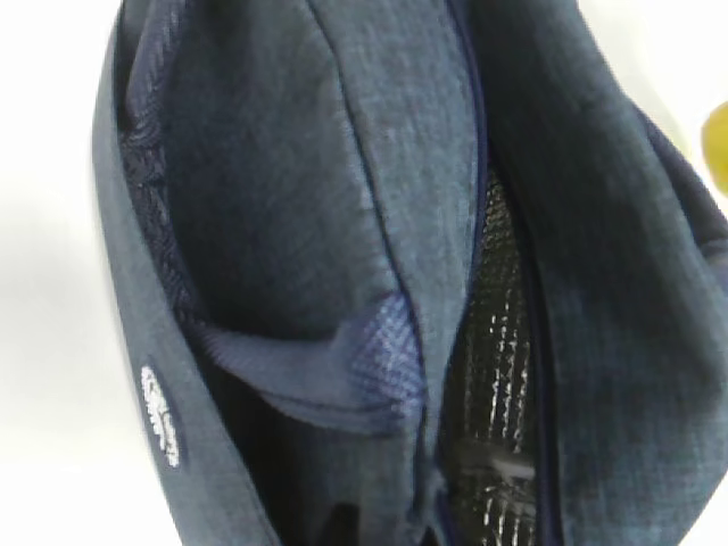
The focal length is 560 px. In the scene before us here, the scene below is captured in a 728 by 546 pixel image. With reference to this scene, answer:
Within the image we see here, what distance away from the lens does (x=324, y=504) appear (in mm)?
116
